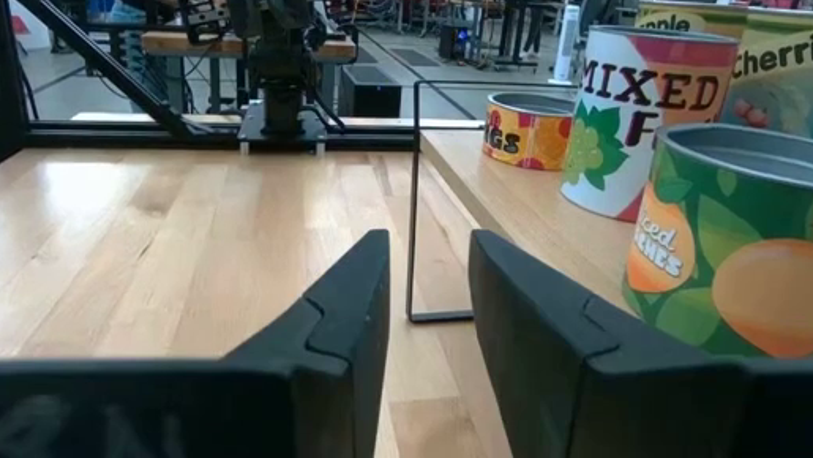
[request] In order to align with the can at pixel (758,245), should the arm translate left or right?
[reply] Right.
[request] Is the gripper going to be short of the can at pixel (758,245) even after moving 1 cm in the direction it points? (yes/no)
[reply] Yes.
